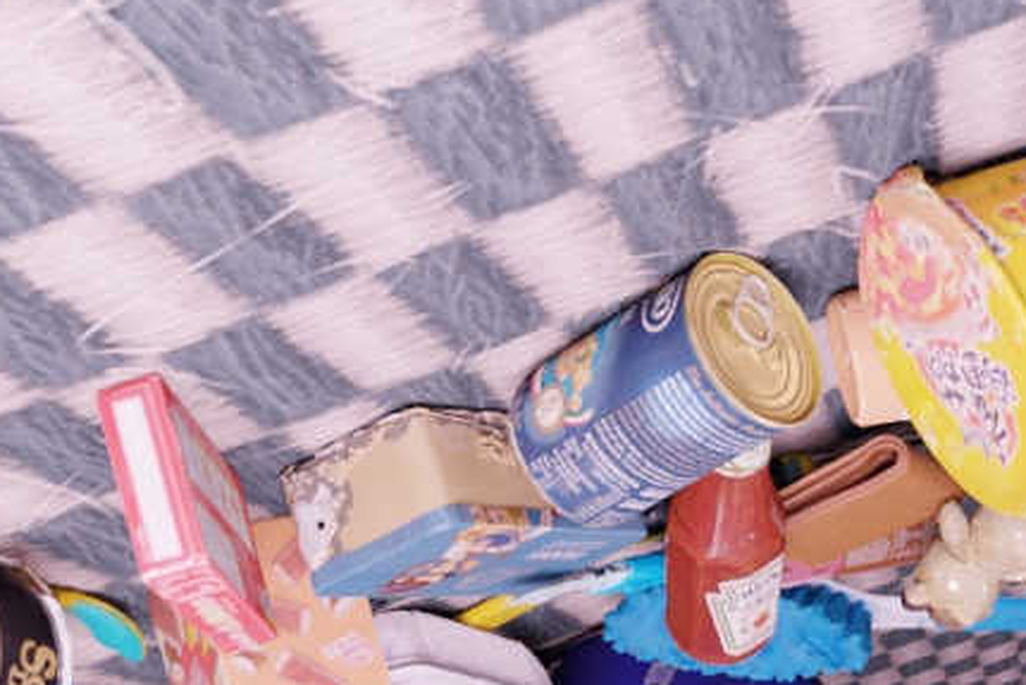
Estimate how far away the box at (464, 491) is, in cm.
99.7
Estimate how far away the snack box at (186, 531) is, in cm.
85.5
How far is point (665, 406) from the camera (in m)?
0.854
